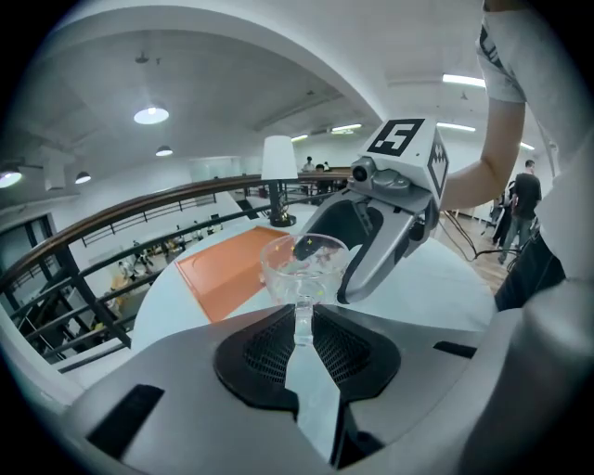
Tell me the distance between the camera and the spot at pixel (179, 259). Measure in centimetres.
38.1 cm
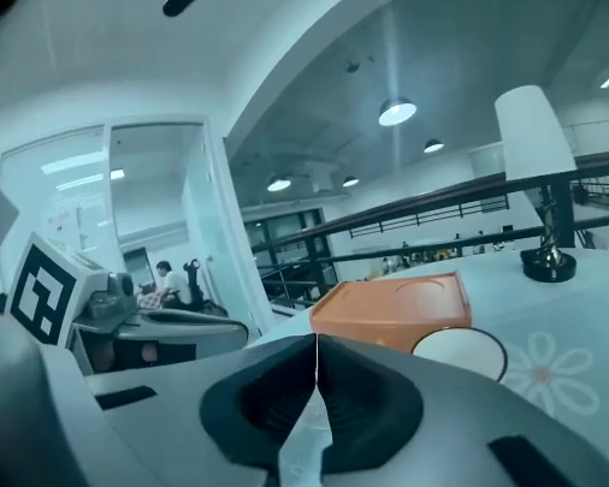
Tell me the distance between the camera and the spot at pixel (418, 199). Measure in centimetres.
66.5 cm
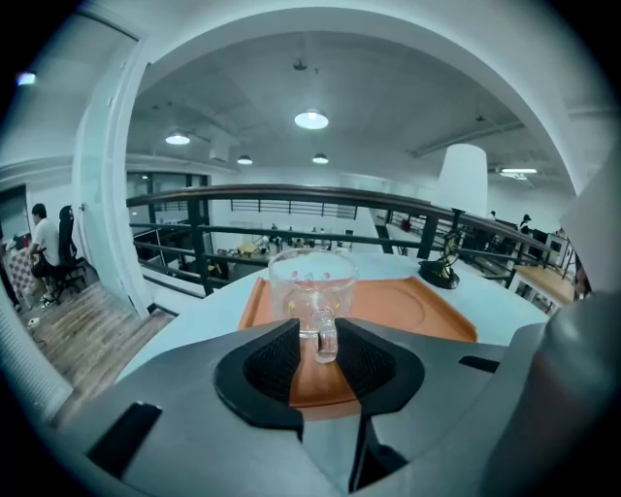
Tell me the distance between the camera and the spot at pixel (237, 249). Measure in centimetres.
612.2 cm
